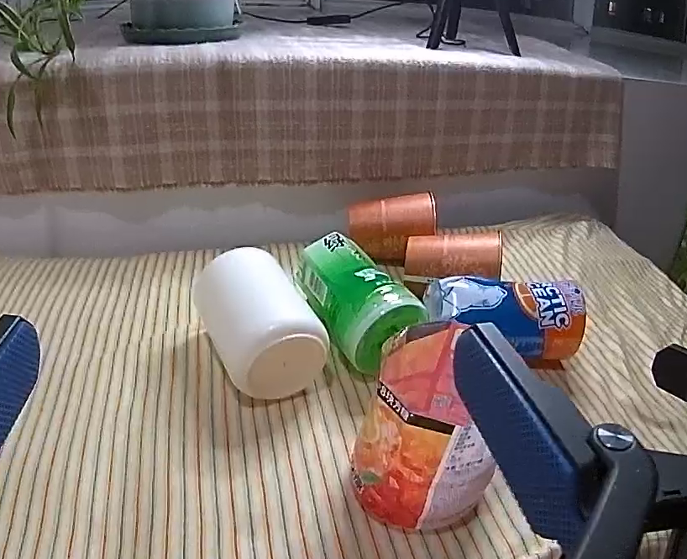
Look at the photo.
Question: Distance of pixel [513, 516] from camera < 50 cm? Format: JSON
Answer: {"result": true}

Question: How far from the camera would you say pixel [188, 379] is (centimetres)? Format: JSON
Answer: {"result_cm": 35.4}

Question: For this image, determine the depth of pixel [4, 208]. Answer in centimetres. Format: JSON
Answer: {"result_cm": 44.2}

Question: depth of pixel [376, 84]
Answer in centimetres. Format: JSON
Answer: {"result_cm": 48.6}

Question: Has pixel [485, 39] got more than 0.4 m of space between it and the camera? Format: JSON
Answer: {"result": true}

